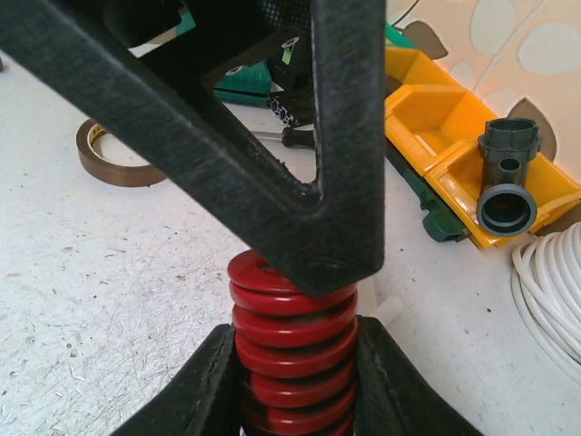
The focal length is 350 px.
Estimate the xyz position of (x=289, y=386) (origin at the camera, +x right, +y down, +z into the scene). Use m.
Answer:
(0.000, 0.037, 0.077)

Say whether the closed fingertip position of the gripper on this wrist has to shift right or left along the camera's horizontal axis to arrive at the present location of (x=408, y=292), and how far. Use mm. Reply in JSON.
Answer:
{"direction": "right", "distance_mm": 122}

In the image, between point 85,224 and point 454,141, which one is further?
point 454,141

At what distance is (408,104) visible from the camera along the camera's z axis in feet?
1.65

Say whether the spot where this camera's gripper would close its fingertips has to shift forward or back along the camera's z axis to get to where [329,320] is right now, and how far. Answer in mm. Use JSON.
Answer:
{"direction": "back", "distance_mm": 18}

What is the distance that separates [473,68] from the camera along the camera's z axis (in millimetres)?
541

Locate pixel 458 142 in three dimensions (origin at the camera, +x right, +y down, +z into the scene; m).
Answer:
(0.215, -0.094, 0.441)

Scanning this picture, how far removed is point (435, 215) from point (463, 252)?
0.187ft

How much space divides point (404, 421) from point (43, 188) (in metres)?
0.36

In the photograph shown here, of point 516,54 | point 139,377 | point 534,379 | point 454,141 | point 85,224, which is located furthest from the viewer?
point 454,141

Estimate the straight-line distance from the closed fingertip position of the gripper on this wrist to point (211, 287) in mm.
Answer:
217

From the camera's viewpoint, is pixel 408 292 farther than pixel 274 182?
Yes

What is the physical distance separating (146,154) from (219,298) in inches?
9.87

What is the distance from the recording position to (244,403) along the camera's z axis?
0.08 metres

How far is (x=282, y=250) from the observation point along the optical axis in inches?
2.60

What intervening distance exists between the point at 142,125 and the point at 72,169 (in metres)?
0.33

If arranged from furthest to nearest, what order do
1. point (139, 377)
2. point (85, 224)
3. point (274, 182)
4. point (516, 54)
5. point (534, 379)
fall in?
point (516, 54)
point (534, 379)
point (85, 224)
point (139, 377)
point (274, 182)

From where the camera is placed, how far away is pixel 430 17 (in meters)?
0.58

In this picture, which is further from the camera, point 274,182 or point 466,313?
point 466,313

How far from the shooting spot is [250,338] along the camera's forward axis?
0.257 ft

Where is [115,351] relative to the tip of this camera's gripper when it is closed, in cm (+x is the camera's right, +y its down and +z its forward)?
(-12.2, 6.2, 15.1)

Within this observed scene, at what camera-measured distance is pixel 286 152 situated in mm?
449

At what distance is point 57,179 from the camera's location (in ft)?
1.06

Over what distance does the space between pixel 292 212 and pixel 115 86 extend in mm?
36

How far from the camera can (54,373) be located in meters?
0.23

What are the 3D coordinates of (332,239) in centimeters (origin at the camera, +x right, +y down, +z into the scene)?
(0.8, 0.4, 6.5)

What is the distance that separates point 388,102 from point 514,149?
0.583 ft
